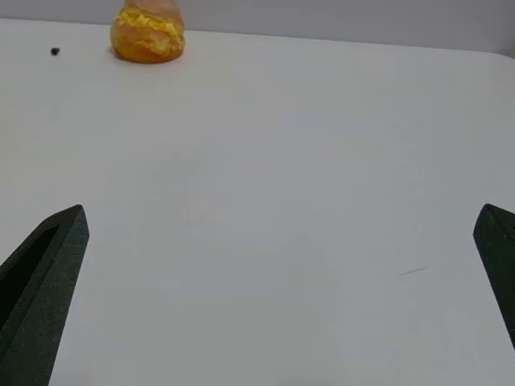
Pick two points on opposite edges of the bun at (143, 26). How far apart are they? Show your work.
Physical span: about 7.1 cm
Edge pixels: (111, 26), (184, 26)
Span in the image = 184 - 111 = 73 px
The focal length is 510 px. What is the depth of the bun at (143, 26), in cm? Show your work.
Depth = focal length * physical span / span in the image = 510 * 7.1 / 73 = 49.6 cm
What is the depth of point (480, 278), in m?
0.28
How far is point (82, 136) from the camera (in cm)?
38.6
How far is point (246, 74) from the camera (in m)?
0.49
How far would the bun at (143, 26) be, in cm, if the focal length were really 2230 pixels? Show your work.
Depth = focal length * physical span / span in the image = 2230 * 7.1 / 73 = 216.9 cm
